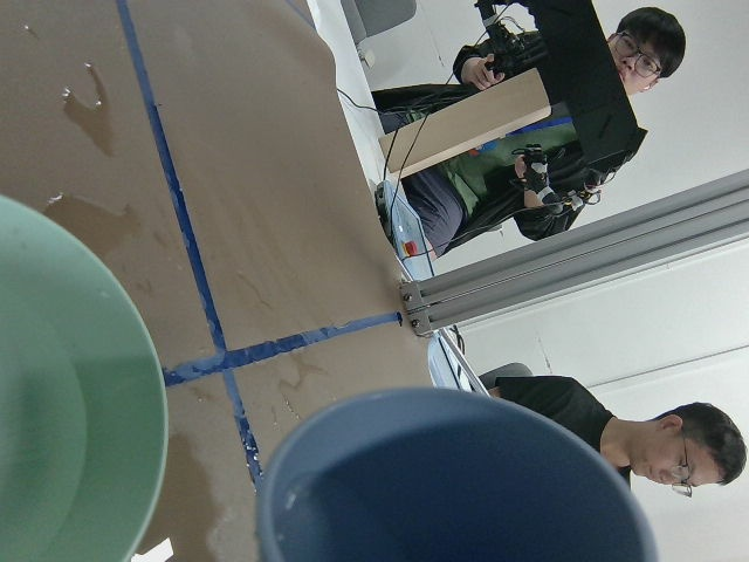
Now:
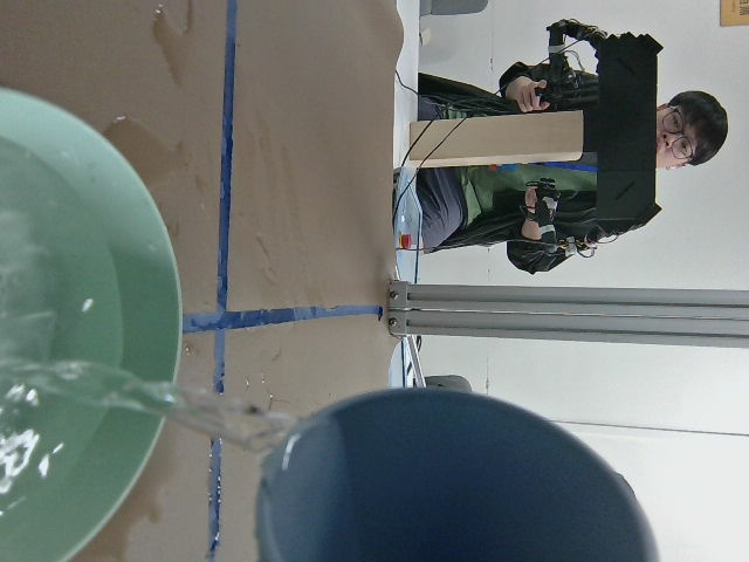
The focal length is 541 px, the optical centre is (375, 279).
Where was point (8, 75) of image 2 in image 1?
out of view
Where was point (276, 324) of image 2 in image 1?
[287, 352]
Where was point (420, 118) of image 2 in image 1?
[387, 132]
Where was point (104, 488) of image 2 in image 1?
[125, 532]
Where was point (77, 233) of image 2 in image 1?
[34, 305]
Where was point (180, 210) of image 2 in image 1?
[147, 267]
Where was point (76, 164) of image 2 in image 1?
[5, 238]
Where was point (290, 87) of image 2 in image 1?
[228, 130]
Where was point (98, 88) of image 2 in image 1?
[25, 176]
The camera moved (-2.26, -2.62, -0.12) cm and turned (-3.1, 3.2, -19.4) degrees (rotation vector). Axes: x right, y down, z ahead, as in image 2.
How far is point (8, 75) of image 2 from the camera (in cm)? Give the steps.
Same point in image 1: out of view, so can't triangulate
Depth by eye ≈ 17.0 cm
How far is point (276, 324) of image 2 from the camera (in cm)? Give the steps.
Same point in image 1: (287, 352)
Lens distortion: small
Corrected for the turn = (287, 352) rotated by (3.1, -3.2, 19.4) degrees = (242, 285)
Shift in y = 285 − 324 = -39 px
Pixels from centre = 285 − 279 = 6 px
Depth = (focal length × move down − pixels from centre × move ahead) / shift = (541 × (-2.62) − 6 × (-0.12)) / (-39) = (-1417.42 − (-0.72)) / (-39) = -1416.7 / (-39) = 36.3 cm
